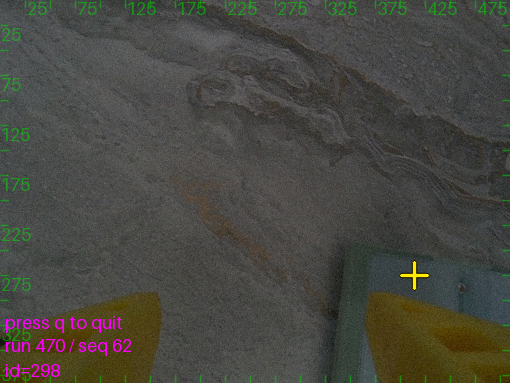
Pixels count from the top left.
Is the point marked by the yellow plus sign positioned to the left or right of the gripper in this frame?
right

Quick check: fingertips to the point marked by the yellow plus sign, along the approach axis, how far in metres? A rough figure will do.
0.08

